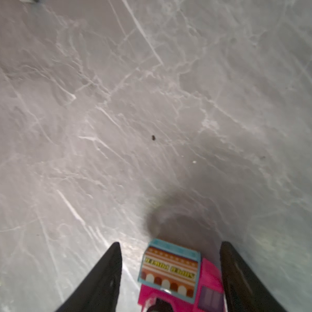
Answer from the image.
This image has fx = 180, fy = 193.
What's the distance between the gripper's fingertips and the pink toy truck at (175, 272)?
Estimated at 0.4 inches.
